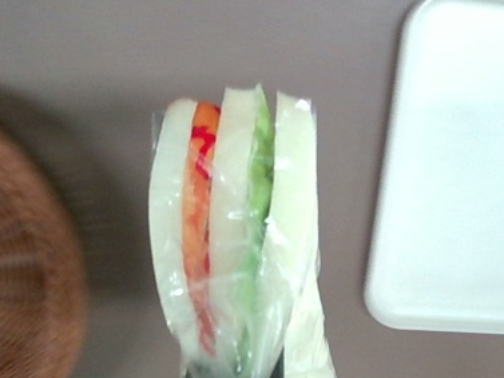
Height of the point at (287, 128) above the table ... 8.9 inches.
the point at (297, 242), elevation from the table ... 9.8 inches.
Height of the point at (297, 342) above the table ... 9.2 inches.
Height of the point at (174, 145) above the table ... 9.1 inches.
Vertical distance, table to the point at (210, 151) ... 9.2 inches.
